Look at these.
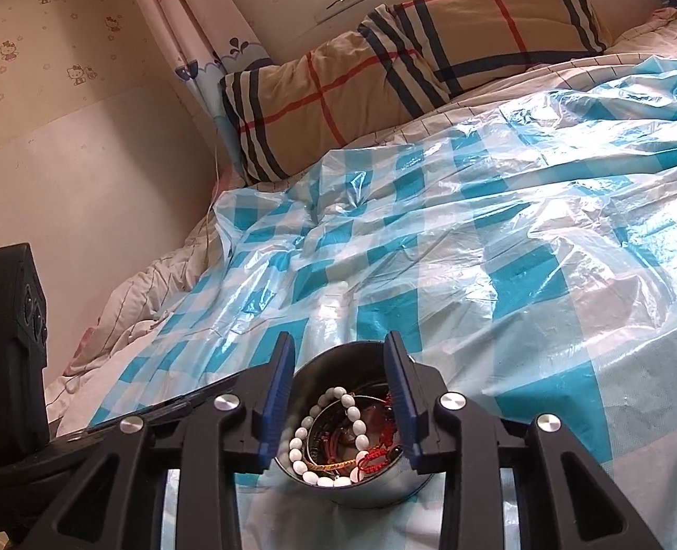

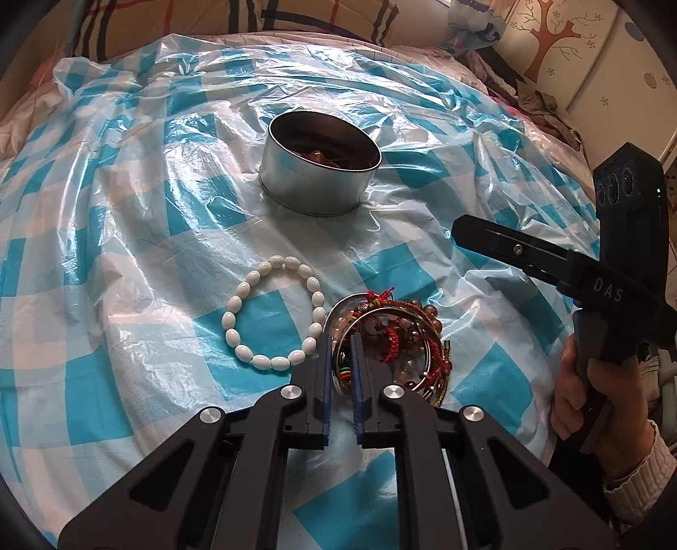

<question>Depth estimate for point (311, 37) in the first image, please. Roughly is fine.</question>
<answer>approx. 0.84 m</answer>
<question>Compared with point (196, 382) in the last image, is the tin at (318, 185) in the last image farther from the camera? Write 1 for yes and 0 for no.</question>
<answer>1</answer>
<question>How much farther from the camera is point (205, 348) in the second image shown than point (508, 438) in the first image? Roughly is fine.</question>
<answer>0.05 m</answer>
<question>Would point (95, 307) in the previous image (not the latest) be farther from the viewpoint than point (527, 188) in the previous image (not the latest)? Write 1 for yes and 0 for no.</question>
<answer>1</answer>
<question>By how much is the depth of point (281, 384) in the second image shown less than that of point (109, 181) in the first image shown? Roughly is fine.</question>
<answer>0.67 m</answer>
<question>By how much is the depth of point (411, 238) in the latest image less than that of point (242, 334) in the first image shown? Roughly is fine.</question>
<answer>0.16 m</answer>
